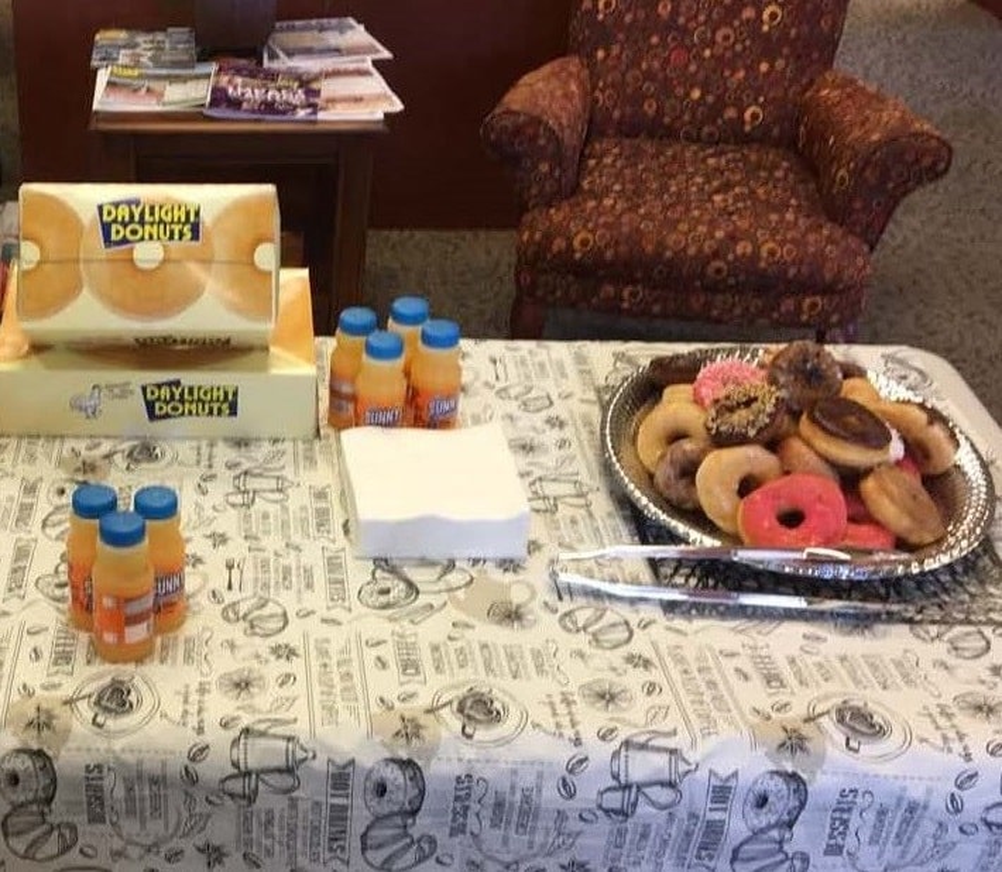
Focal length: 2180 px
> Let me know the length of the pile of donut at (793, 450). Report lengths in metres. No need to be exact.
0.3 m, roughly.
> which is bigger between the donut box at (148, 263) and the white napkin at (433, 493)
the donut box
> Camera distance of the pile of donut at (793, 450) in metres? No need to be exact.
Roughly 1.9 m.
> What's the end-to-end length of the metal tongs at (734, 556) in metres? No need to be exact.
Roughly 0.3 m at its longest.
